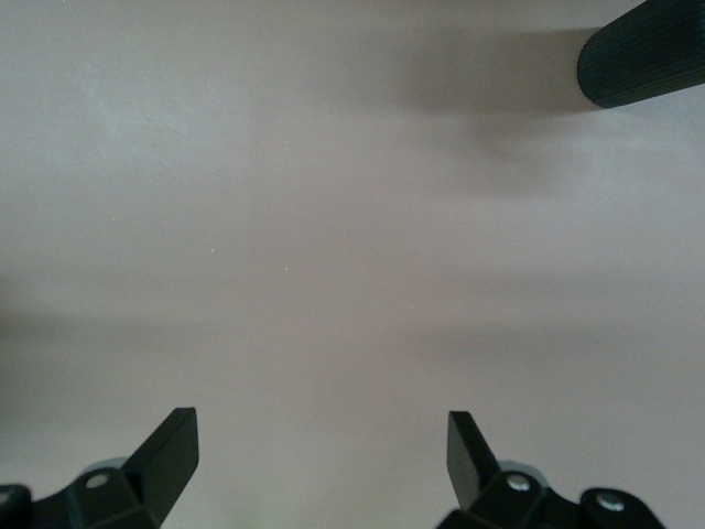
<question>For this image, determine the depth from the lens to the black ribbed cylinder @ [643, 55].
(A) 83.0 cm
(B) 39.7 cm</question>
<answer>B</answer>
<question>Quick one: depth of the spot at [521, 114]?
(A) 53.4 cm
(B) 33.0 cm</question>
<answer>A</answer>
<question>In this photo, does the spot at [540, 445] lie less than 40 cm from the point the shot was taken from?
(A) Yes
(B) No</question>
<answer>B</answer>
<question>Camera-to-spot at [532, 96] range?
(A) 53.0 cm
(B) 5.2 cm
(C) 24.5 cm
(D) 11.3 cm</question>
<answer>A</answer>
